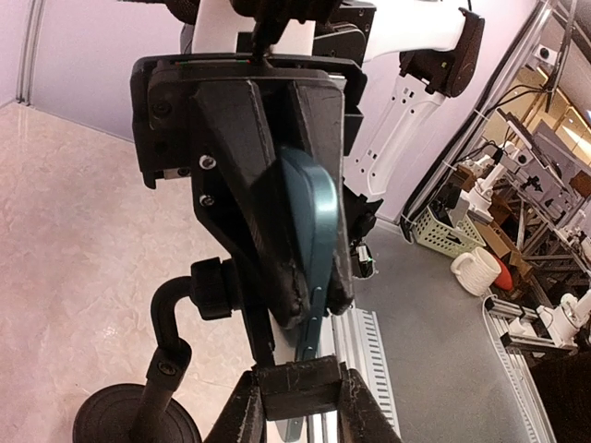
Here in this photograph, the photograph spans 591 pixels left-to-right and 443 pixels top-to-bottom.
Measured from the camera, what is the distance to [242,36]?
0.376ft

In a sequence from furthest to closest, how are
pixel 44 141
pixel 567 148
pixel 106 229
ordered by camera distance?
1. pixel 567 148
2. pixel 44 141
3. pixel 106 229

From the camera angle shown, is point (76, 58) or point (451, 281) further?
point (451, 281)

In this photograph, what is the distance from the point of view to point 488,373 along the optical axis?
518 millimetres

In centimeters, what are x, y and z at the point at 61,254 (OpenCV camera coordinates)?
(-30.0, 4.1, 34.2)

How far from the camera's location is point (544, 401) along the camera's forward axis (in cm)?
52.7

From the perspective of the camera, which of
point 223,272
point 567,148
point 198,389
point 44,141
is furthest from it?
point 567,148

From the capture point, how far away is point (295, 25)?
0.12 meters

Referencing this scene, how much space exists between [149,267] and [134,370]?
0.491 feet

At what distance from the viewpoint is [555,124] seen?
371.3 centimetres

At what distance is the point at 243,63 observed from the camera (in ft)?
0.37

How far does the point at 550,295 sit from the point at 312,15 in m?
3.79

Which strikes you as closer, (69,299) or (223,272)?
(223,272)

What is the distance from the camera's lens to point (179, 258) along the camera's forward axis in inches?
17.15

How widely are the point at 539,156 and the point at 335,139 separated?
2.183 ft

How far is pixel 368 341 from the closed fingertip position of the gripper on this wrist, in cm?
41.1

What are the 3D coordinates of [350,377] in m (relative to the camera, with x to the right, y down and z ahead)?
(0.015, 0.043, 0.083)

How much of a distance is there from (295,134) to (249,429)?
85 mm

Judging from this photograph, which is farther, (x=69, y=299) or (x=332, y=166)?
(x=69, y=299)

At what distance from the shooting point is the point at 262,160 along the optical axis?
0.09m

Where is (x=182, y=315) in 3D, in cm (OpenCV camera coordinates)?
(-13.9, 11.3, 37.1)

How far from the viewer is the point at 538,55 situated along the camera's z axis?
52.4cm

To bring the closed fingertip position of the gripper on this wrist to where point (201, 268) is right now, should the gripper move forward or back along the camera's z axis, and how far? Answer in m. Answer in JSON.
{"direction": "forward", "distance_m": 0.035}

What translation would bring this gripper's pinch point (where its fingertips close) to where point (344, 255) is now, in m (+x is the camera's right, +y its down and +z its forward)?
(0.013, -0.041, -0.002)

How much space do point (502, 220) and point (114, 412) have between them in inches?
158.19

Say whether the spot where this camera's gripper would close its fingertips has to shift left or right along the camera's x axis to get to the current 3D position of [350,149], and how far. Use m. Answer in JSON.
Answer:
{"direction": "right", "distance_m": 0.026}

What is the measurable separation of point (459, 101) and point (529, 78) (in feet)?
0.64
